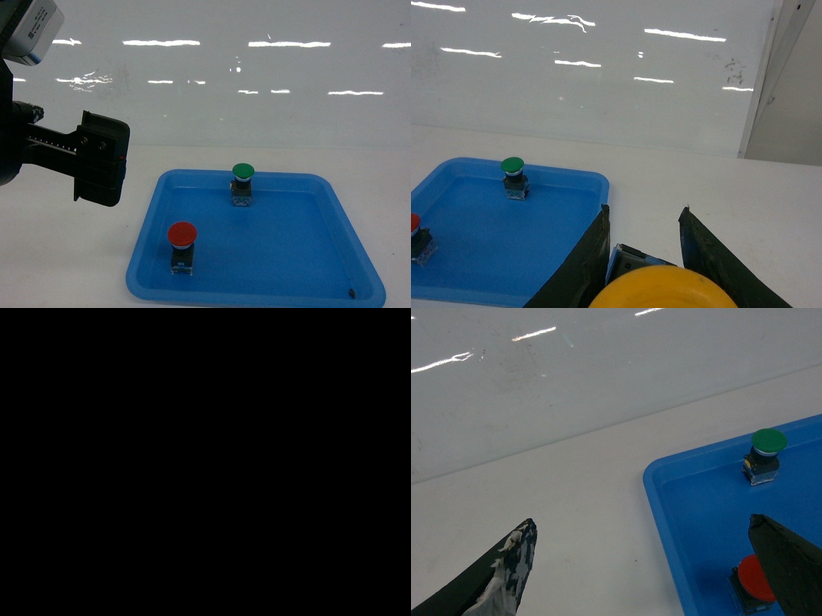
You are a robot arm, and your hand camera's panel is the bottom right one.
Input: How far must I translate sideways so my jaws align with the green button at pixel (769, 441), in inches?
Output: Centering the tool tip on the green button at pixel (769, 441) calls for a sideways translation of 6.7 in to the right.
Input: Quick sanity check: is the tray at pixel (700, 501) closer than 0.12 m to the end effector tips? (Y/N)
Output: N
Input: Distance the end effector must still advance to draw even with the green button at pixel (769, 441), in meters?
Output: Projected onto the approach axis, the distance from the fingertips to the green button at pixel (769, 441) comes to 0.208 m.
